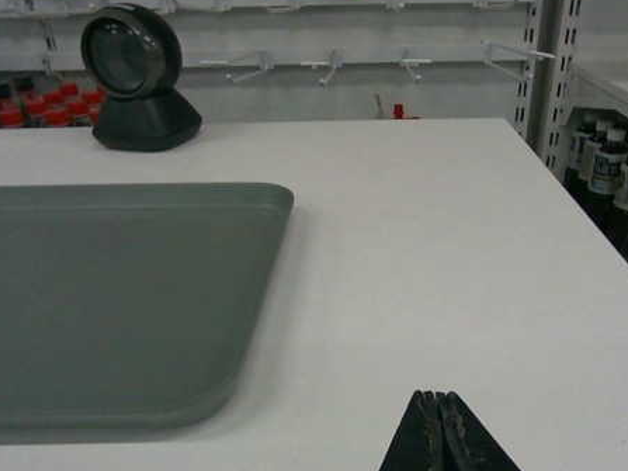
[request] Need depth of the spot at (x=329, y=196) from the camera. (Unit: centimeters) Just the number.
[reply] 48.0
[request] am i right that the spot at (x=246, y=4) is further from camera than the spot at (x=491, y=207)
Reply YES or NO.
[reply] YES
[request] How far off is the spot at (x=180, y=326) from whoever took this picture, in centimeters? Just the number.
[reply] 31.8
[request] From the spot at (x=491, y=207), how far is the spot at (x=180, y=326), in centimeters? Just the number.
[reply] 26.0
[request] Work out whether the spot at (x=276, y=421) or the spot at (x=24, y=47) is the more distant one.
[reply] spot at (x=24, y=47)
